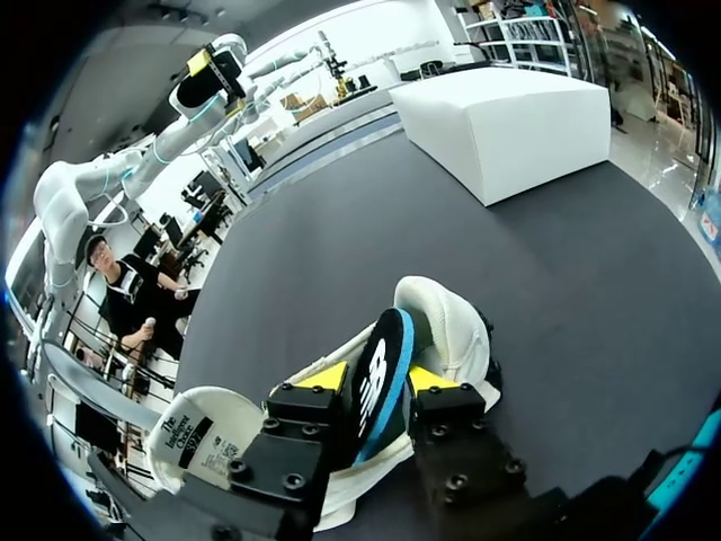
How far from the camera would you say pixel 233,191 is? Roughly 1730 mm from the viewpoint.
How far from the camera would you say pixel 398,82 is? Roughly 2641 mm from the viewpoint.
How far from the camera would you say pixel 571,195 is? Roughly 232 mm from the viewpoint.
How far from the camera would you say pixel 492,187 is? Roughly 261 mm from the viewpoint.
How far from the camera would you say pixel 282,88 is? Roughly 1516 mm from the viewpoint.
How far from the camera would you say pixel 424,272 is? Roughly 265 mm from the viewpoint.
